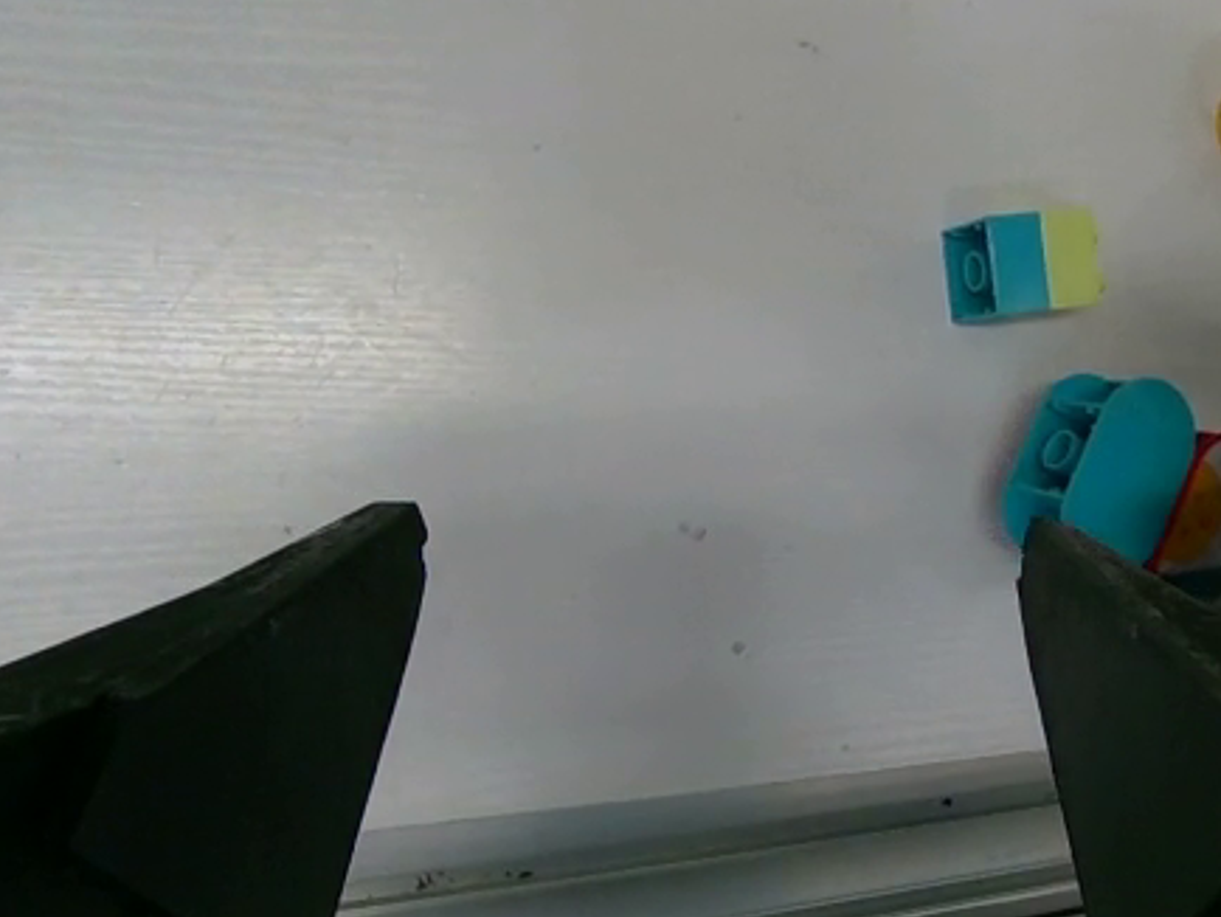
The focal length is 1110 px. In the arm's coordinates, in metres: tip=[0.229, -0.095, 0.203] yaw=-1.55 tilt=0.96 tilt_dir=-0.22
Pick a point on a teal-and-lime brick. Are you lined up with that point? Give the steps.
Teal-and-lime brick: at (1022, 263)
Where the gripper would land if lowered vertically: (540, 490)
Offset right in the picture ≈ 0.145 m
Offset up in the picture ≈ 0.072 m
Picture right, in the arm's axes = (cos(yaw), sin(yaw)) = (cos(-1.55), sin(-1.55)) = (0.021, -1.000)
Picture up, in the arm's axes = (-sin(yaw), cos(yaw)) = (1.000, 0.021)
Move = offset right · picture right + offset up · picture up = 0.145 · (0.021, -1.000) + 0.072 · (1.000, 0.021) = (0.075, -0.143) m
Target = tip + move = (0.229, -0.095) + (0.075, -0.143) = (0.304, -0.238) m
Length of the move = √(0.075² + (-0.143)²) = 0.161 m
Lined up (within 0.02 m)? 0.161 ≥ 0.02, so no
